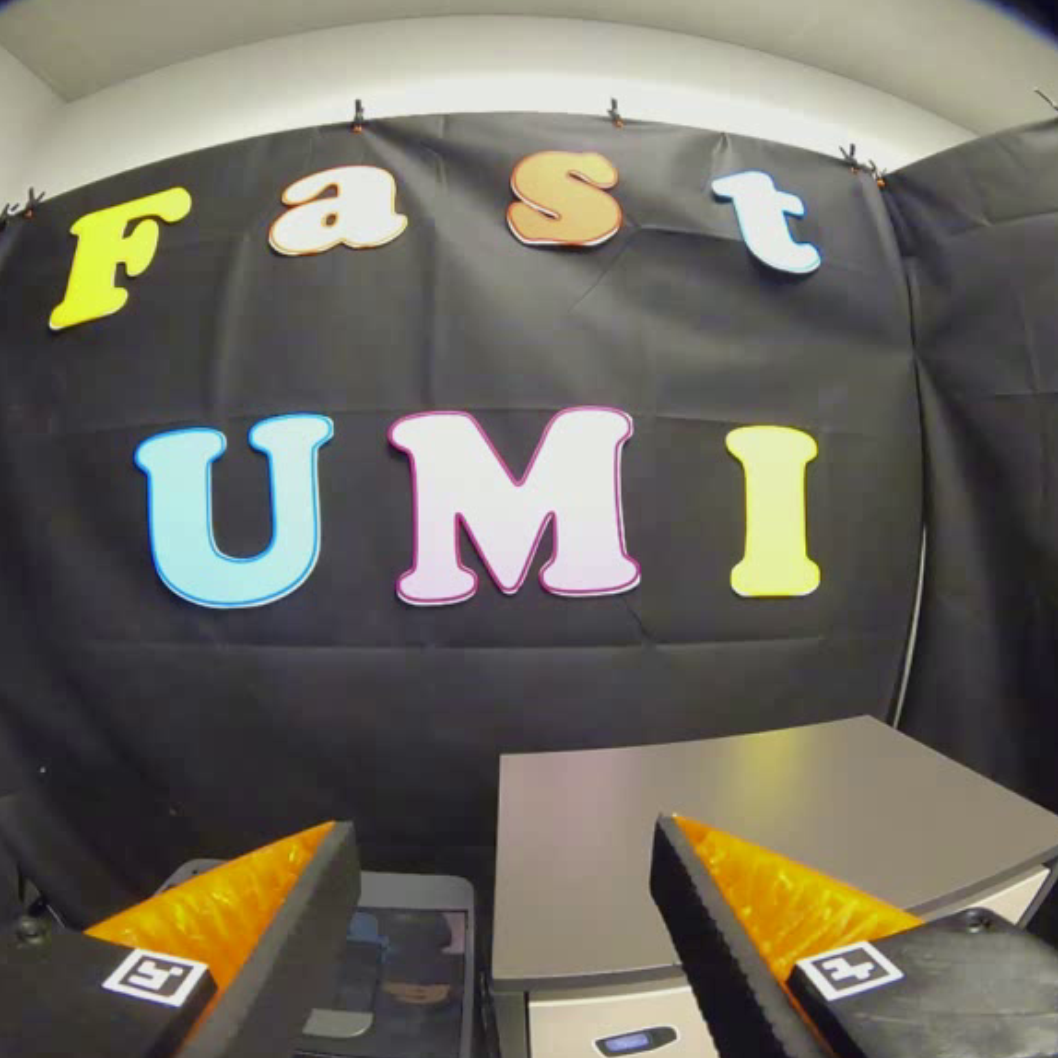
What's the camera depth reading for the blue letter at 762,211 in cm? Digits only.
78.4
